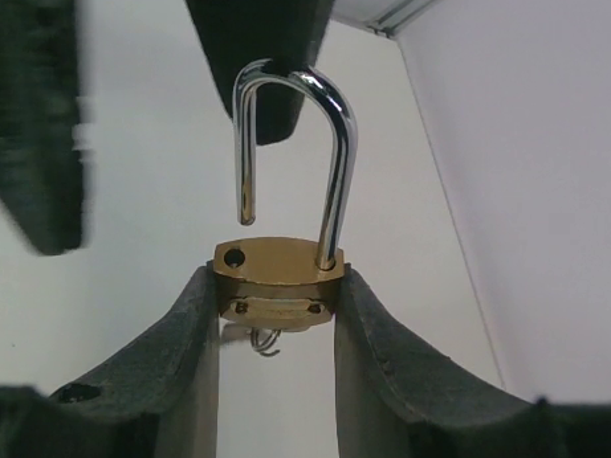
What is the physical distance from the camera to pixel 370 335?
9.7 cm

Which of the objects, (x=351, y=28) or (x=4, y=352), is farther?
(x=351, y=28)

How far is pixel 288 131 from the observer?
12.2 cm

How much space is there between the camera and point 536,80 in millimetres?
748

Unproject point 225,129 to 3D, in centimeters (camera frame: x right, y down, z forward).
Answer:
(-8.1, -10.1, 57.3)

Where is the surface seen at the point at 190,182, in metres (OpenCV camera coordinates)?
(-0.106, -0.043, 0.521)

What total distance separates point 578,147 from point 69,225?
737mm

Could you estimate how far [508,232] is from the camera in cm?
77.8

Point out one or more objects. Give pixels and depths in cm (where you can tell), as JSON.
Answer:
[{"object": "small brass padlock", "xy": [278, 277], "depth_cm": 13.3}, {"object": "shackle", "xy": [341, 160]}]

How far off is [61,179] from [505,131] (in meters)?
0.774

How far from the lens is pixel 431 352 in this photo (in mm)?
92

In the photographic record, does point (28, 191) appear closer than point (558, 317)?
Yes

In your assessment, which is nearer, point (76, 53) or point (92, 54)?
point (76, 53)

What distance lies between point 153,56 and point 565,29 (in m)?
0.514

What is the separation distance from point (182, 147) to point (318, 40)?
440 millimetres

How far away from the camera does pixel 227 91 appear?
0.122 meters

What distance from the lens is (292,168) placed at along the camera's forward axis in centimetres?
62.0

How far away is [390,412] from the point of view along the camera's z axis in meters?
0.064
